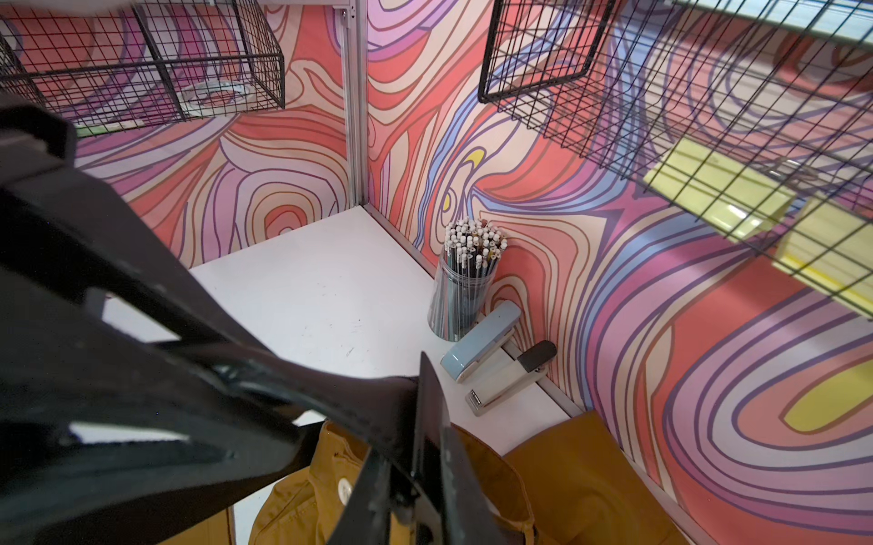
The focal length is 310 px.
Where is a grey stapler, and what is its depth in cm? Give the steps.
Position in the image: (486, 337)
Opposite edges: (448, 373), (518, 308)
Size in the image = sqrt((518 - 448)^2 + (373 - 308)^2) = 96 px
Actual size ≈ 15.0 cm
Depth = focal length * actual size / size in the image = 310 * 15.0 / 96 = 48.4 cm
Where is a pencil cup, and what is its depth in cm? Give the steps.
Position in the image: (459, 290)
Opposite edges: (433, 293), (482, 306)
Size in the image = sqrt((482 - 433)^2 + (306 - 293)^2) = 51 px
Actual size ≈ 7.8 cm
Depth = focal length * actual size / size in the image = 310 * 7.8 / 51 = 47.4 cm
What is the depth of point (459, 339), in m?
0.52
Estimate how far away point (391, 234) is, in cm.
70.2
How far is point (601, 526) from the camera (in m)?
0.37
